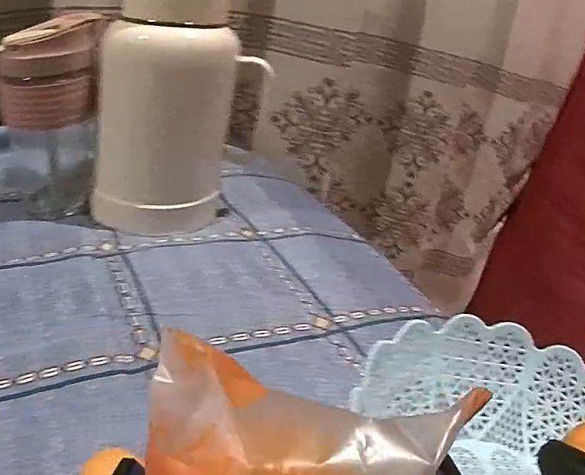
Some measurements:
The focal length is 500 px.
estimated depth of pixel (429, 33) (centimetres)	71.9
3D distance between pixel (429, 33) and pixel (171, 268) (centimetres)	58.0
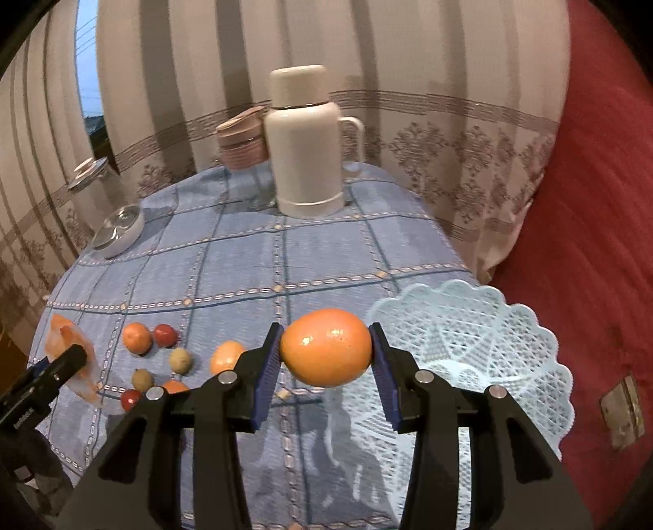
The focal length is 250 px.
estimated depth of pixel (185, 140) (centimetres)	49.7
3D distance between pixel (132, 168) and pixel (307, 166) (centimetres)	47.3
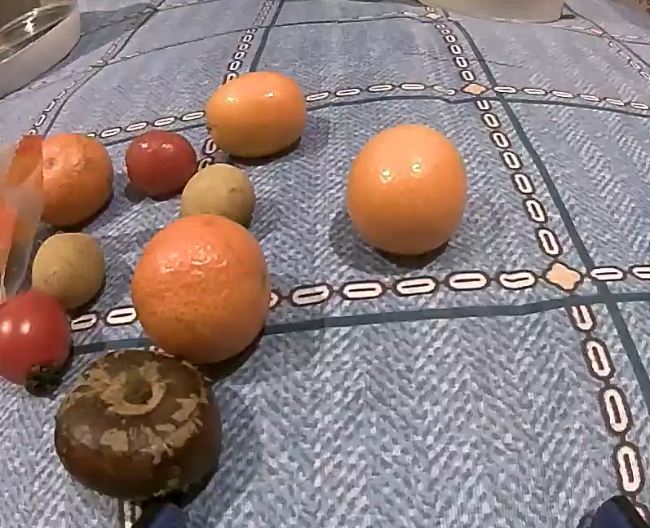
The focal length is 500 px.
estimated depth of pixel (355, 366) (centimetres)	13.0
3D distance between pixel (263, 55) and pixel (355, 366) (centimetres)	22.5
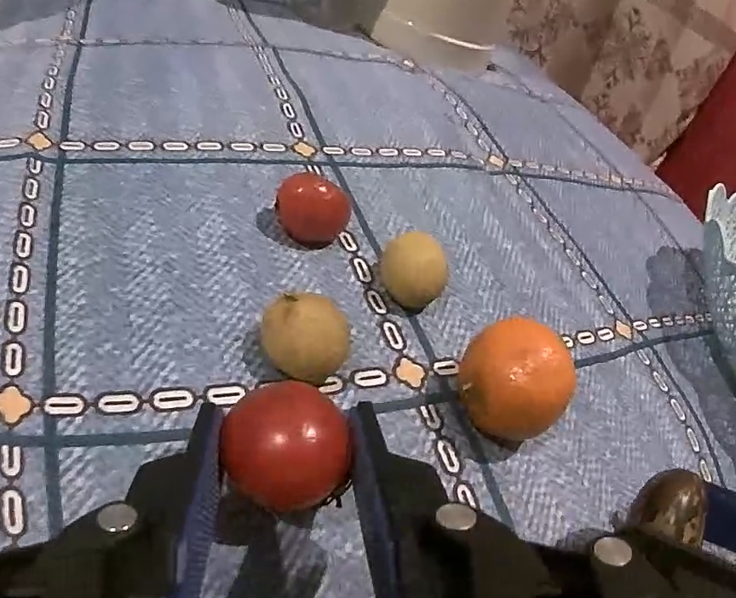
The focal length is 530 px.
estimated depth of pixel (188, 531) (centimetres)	7.7
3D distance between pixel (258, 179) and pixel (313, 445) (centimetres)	14.8
